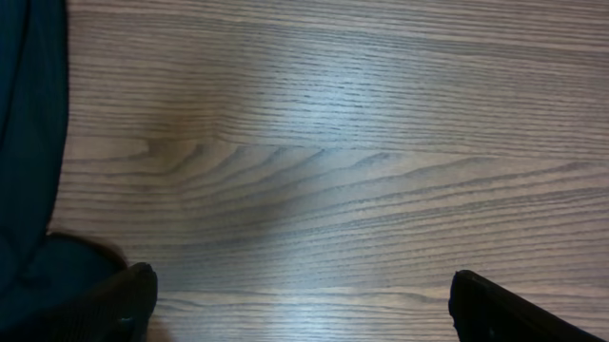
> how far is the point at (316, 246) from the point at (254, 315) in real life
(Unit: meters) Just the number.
0.080
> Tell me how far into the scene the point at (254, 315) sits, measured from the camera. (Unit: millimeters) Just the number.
262
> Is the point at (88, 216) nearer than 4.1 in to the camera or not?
No
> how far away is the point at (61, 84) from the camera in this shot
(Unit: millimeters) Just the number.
211
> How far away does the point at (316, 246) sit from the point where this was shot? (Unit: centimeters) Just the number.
25.8
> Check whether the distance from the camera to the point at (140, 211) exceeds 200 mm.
Yes
